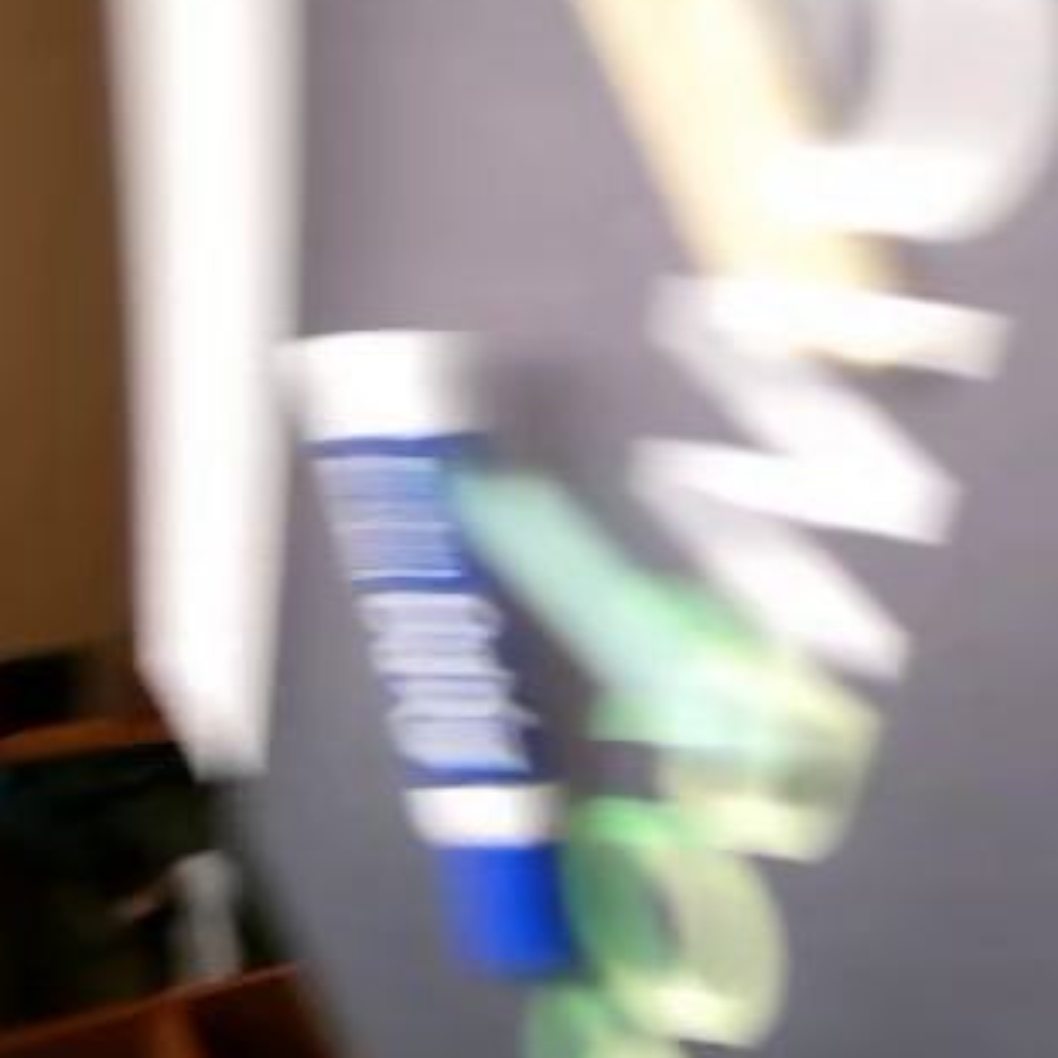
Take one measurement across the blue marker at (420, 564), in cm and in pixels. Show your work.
True span ≈ 12.2 cm
Endpoints: (375, 333), (501, 969)
Span in the image = √((501 − 375)² + (969 − 333)²) = 648 px
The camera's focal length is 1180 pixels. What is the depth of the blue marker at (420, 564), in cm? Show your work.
Distance from the camera = focal length × true span / span in the image = 1180 × 12.2 / 648 = 22.2 cm
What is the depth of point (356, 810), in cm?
32.0
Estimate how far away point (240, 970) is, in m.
1.830
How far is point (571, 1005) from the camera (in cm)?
23.5
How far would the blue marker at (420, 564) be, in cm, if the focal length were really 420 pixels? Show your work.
Distance from the camera = focal length × true span / span in the image = 420 × 12.2 / 648 = 7.9 cm
